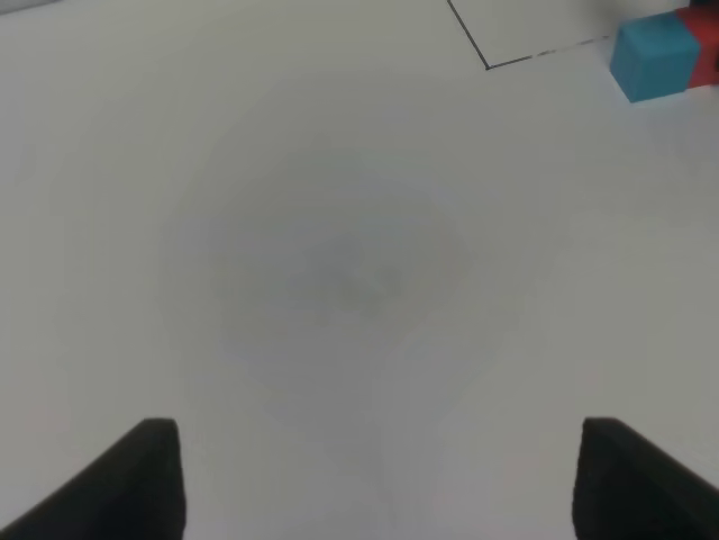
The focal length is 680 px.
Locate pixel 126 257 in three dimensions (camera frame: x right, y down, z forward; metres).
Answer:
(-0.140, -0.010, 0.400)

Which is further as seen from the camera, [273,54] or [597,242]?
[273,54]

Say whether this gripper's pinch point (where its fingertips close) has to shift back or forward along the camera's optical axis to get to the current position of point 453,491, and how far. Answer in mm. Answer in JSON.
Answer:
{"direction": "forward", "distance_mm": 180}

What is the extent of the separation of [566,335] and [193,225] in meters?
0.224

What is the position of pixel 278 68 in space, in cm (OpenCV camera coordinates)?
(-6.3, -14.9, 49.4)

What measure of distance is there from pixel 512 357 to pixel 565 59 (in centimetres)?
24.2

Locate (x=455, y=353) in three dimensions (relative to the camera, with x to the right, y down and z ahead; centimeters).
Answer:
(4.6, 4.0, 34.5)

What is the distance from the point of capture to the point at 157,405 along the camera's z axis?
340 mm

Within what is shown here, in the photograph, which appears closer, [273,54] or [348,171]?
[348,171]

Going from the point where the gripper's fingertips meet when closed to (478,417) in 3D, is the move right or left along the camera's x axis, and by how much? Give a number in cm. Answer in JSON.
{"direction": "right", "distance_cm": 5.0}

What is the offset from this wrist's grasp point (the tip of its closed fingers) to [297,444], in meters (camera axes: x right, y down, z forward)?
(-0.036, 0.050, 0.198)

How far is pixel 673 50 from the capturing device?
42.1 centimetres

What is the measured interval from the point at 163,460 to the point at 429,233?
299 mm

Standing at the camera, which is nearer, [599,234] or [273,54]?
[599,234]

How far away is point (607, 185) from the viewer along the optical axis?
405mm

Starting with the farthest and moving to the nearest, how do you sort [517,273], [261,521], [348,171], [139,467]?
[348,171]
[517,273]
[261,521]
[139,467]

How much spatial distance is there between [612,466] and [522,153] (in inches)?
13.57

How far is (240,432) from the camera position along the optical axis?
1.077ft

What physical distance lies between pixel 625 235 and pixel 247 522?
0.249 metres

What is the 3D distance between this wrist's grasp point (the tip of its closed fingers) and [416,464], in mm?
198

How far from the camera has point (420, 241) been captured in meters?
0.391

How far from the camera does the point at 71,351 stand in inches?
14.27

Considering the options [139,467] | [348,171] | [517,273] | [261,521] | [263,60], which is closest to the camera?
[139,467]

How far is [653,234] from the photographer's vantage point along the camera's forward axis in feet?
1.251

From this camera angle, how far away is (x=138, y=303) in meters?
0.379

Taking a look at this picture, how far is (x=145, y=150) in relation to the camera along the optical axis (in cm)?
45.4

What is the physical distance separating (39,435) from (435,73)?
0.333 meters
